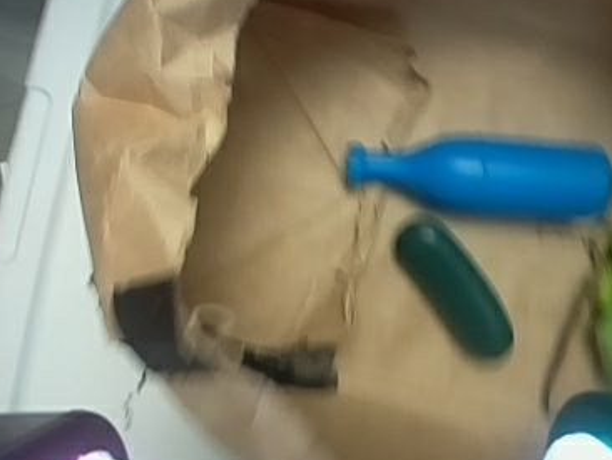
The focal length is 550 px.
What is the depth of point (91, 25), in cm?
25.3
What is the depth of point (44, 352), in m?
0.252
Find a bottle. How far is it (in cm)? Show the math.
Location: (505, 178)
Endpoints: (477, 214), (483, 137)
Apparent span = √((483 − 477)² + (214 − 137)²) = 77 px
True span ≈ 3.2 cm
Distance = focal length × true span ÷ apparent span = 550 × 3.2 ÷ 77 = 22.9 cm
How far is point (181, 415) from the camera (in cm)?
25.4
